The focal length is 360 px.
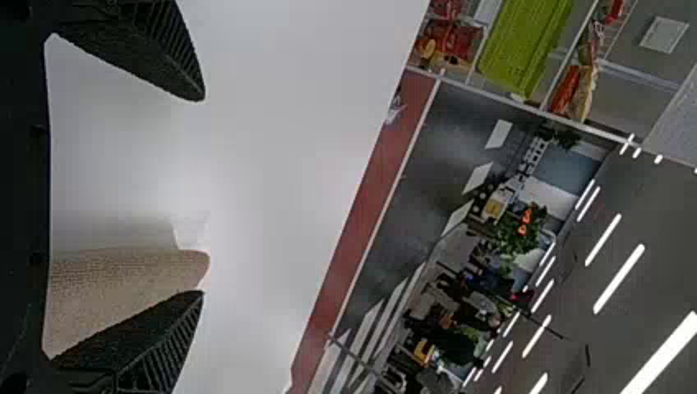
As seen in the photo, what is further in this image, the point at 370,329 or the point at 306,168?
the point at 370,329

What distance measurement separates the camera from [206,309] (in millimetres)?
379

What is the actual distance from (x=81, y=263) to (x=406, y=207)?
140.57 inches

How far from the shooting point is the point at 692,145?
1176 millimetres

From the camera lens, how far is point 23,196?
0.284ft

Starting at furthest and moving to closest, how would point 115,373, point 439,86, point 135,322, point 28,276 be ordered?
point 439,86 → point 135,322 → point 115,373 → point 28,276

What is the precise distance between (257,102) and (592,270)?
24.945 feet

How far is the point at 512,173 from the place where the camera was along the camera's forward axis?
932.9cm

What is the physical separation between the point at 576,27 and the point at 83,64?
1606 millimetres

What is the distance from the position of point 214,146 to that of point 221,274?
0.498 ft

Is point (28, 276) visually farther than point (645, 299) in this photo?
No

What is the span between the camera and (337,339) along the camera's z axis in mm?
3871

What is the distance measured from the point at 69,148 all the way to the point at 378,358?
706.5 centimetres

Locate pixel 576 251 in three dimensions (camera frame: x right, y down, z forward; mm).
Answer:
(5139, 1278, 7980)

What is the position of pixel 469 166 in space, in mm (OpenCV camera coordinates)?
(1833, -441, 5410)

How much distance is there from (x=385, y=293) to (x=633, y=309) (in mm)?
3013

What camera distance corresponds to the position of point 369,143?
0.513m

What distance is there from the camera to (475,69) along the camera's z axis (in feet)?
4.283

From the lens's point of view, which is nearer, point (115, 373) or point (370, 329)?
point (115, 373)

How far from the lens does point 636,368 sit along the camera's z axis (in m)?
3.591

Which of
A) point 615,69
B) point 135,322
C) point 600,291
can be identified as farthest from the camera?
point 600,291

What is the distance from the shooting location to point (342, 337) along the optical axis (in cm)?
400.8

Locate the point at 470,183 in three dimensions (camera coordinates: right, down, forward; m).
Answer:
(2.106, -0.216, 6.133)
